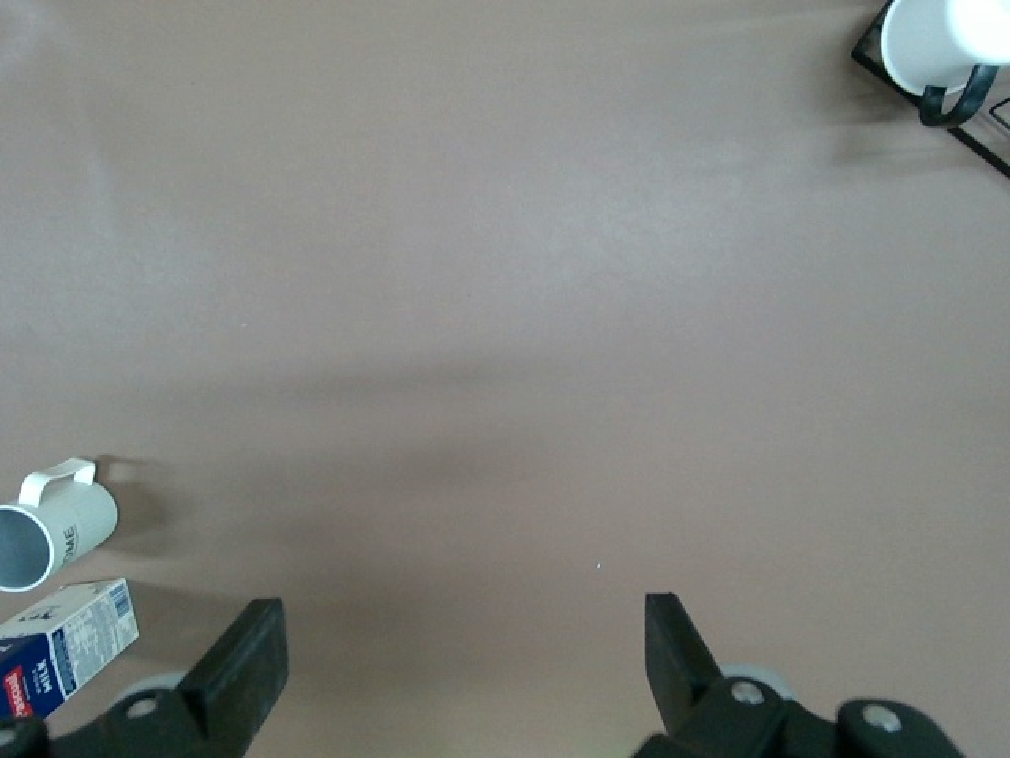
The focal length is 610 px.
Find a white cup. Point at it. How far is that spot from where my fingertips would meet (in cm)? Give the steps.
Where the fingertips would meet: pixel (468, 604), depth ≈ 16.4 cm
White cup: pixel (65, 514), depth ≈ 56.9 cm
Ahead = object depth - fingertip depth = 56.9 - 16.4 = 40.5 cm
Right of the fingertips ≈ -40.6 cm
Down from the fingertips ≈ 6.5 cm
Total distance = √(ahead² + right² + down²) = √(40.5² + (-40.6)² + 6.5²) = 57.7 cm
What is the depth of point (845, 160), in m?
0.565
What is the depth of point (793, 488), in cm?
61.5
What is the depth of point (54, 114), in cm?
58.1
